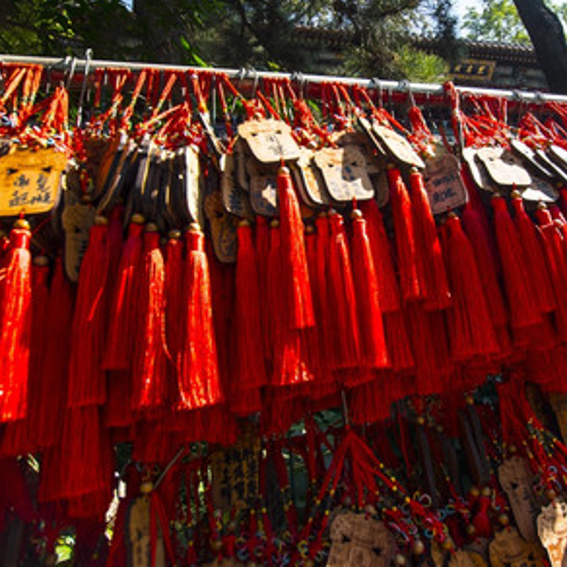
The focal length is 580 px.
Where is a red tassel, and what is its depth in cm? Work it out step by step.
Location: (12, 333)
Opposite edges: (4, 422), (20, 220)
Size in pixels = sqrt((20 - 4)^2 + (422 - 220)^2) = 203 px
Physical size ≈ 13.3 cm
Distance from the camera = focal length * physical size / size in pixels = 580 * 13.3 / 203 = 38.0 cm
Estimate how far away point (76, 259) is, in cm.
44.1
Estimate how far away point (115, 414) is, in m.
0.407
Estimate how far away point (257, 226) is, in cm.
47.6
